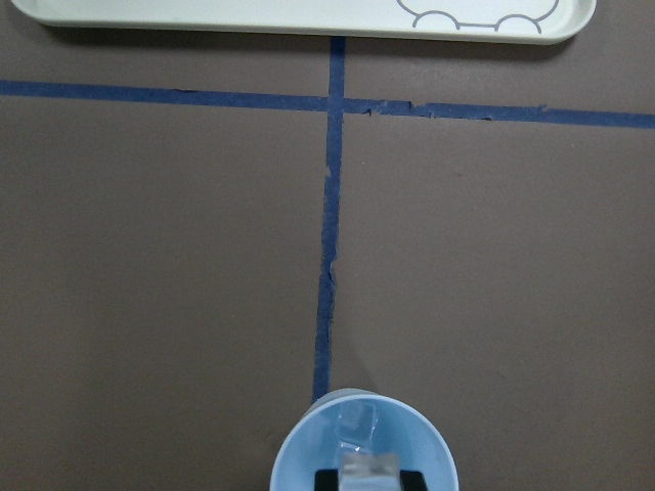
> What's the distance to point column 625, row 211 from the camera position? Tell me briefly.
The z-distance from the camera to point column 625, row 211 is 0.297 m.
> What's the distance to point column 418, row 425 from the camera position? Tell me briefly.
The z-distance from the camera to point column 418, row 425 is 0.210 m.
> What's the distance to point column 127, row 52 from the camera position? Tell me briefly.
The z-distance from the camera to point column 127, row 52 is 0.302 m.
